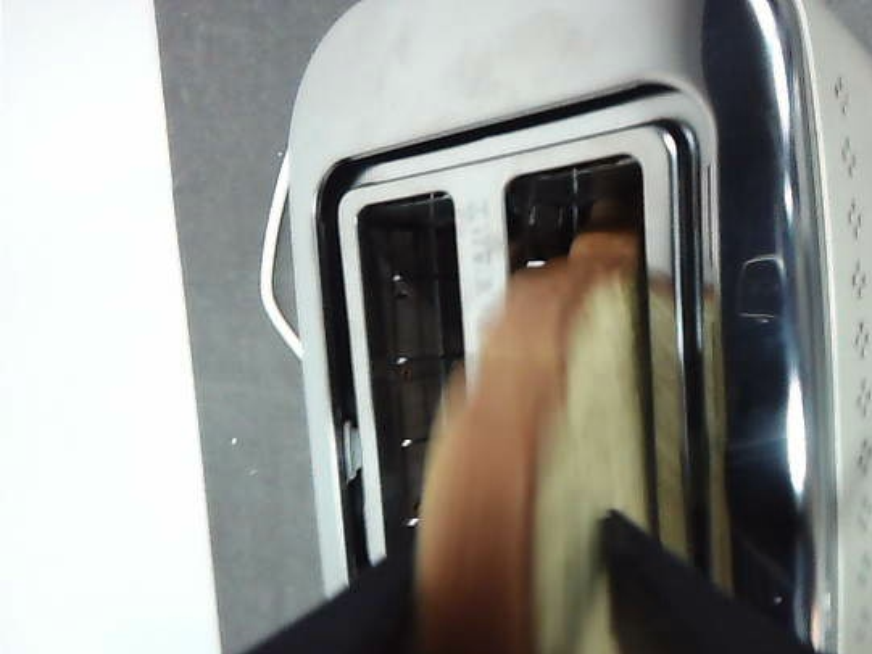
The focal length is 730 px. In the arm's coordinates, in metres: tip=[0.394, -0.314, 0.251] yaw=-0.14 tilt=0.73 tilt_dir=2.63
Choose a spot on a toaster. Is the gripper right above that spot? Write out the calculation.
Toaster: pixel (463, 129)
Where the gripper would land: (670, 505)
Gap right in the picture ≈ -0.055 m
Gap up in the picture ≈ 0.086 m
Picture right, in the arm's axes = (cos(yaw), sin(yaw)) = (cos(-0.14), sin(-0.14)) = (0.990, -0.140)
Picture up, in the arm's axes = (-sin(yaw), cos(yaw)) = (0.140, 0.990)
Move = gap right × picture right + gap up × picture up = -0.055 × (0.990, -0.140) + 0.086 × (0.140, 0.990) = (-0.042, 0.093) m
New position = tip + move = (0.394, -0.314) + (-0.042, 0.093) = (0.352, -0.221) m
Length of the move = √((-0.042)² + 0.093²) = 0.102 m
Lined up (within 0.02 m)? 0.102 ≥ 0.02, so no
